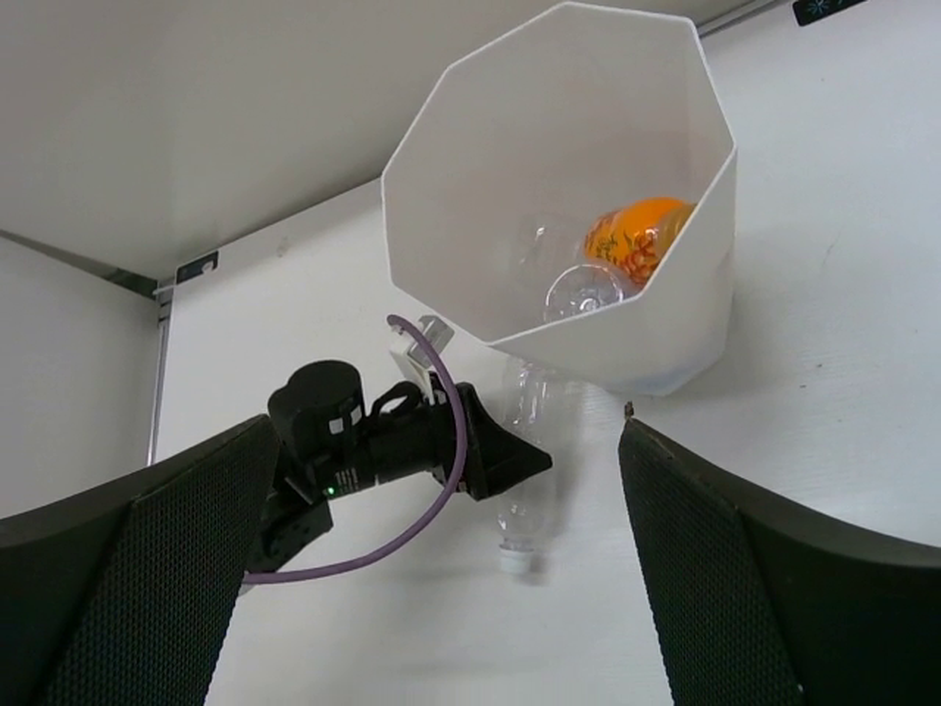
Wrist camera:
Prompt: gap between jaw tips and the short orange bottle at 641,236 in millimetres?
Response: Approximately 283 mm

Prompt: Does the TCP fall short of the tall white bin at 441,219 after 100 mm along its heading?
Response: Yes

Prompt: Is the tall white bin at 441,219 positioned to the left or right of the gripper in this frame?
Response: Left

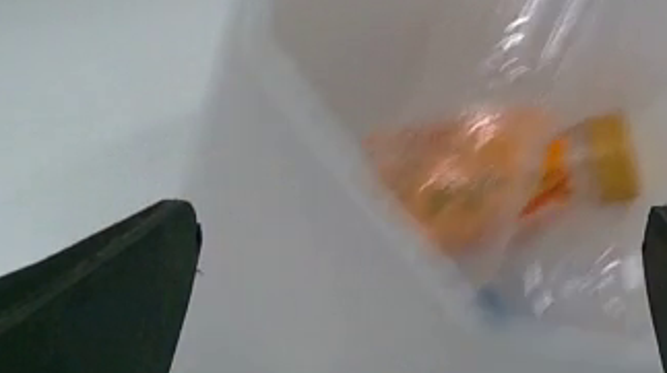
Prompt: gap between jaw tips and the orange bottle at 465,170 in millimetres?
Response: Approximately 201 mm

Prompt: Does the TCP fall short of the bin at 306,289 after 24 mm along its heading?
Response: Yes

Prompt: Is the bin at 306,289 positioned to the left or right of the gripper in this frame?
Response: Left

